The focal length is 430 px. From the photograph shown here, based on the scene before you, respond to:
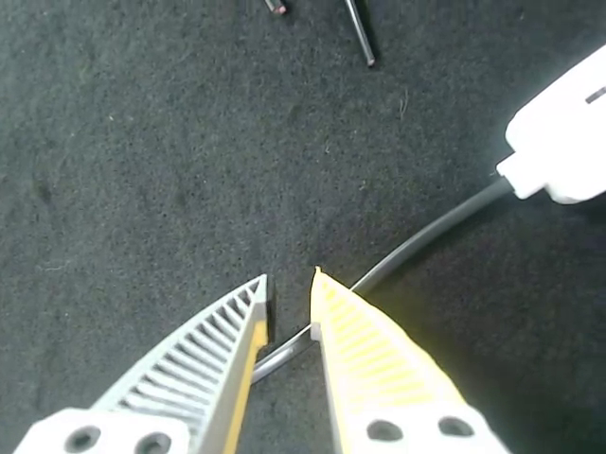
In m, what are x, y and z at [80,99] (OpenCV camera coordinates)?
(-0.085, -0.049, 0.173)

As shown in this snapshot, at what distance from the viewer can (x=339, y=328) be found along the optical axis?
10.1 cm

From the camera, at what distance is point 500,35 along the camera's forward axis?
128mm

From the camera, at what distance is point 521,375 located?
12.1 centimetres

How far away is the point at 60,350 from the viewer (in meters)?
0.17

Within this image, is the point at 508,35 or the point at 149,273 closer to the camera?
the point at 508,35

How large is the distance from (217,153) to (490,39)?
0.09 m

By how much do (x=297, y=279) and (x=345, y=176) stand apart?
0.122ft

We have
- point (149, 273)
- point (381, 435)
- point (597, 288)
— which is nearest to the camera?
point (381, 435)

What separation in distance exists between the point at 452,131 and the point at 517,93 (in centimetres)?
2.1

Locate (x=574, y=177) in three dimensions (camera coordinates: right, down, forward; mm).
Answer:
(66, -10, 102)

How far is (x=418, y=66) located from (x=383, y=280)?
67mm

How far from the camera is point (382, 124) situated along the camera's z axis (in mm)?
137

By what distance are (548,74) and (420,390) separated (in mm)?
98

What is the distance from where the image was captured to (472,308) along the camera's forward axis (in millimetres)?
126

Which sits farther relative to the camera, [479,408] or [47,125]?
[47,125]

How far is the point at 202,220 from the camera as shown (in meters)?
0.15

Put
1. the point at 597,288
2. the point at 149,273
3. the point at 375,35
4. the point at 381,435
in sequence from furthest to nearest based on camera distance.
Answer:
the point at 149,273
the point at 375,35
the point at 597,288
the point at 381,435

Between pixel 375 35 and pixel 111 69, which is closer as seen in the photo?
pixel 375 35

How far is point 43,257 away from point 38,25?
3.85 inches

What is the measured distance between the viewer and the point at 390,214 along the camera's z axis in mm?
134

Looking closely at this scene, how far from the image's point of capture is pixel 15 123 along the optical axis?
0.597ft

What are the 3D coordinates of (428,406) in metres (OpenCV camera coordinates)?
(0.024, 0.032, 0.075)
